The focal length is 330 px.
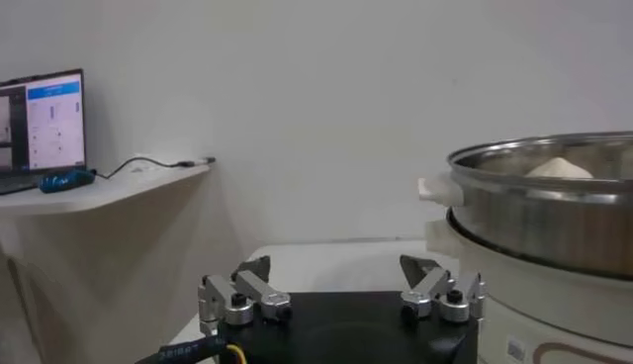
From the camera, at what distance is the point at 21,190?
2.083ft

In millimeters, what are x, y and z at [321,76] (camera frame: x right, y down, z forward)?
(11, -230, 678)

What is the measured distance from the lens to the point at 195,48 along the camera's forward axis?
2.358 feet

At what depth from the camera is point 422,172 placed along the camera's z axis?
2.244 ft

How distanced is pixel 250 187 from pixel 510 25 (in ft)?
2.02

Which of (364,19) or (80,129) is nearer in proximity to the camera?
(364,19)

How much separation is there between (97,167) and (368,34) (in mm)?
744

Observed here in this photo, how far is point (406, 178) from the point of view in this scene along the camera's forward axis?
693mm

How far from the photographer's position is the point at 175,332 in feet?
3.03

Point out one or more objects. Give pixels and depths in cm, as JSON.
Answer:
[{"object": "steamer", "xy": [554, 199], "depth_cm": 24.5}, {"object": "monitor", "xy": [40, 124], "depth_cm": 79.5}]

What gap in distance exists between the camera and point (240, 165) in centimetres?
76.1

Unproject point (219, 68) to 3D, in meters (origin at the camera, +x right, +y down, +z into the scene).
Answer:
(-0.216, -0.262, 0.718)

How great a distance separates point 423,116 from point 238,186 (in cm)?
44.1

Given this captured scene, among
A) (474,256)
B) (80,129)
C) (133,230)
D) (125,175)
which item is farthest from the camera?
(133,230)

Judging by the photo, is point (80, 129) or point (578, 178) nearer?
point (578, 178)

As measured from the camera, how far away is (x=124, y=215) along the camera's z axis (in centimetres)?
86.1

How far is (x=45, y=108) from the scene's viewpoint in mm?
789

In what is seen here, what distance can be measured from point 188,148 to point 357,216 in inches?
16.94
